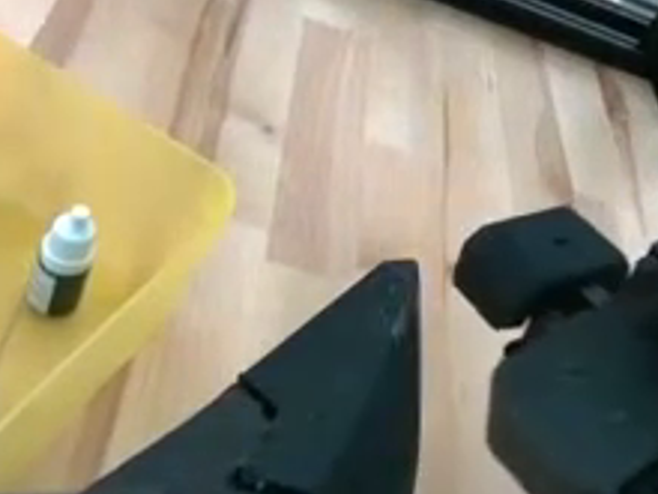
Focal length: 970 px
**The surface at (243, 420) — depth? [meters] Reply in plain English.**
The surface at (243, 420) appears at a camera distance of 0.071 meters.

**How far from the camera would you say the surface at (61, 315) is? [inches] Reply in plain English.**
The camera is separated from the surface at (61, 315) by 15.4 inches.

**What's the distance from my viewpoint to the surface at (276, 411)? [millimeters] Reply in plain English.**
From the viewpoint of this photo, the surface at (276, 411) is 73 millimeters away.

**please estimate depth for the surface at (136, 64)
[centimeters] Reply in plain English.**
The depth of the surface at (136, 64) is 51.4 centimeters.

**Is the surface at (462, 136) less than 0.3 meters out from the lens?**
No.

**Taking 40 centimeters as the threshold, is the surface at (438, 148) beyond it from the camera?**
Yes.

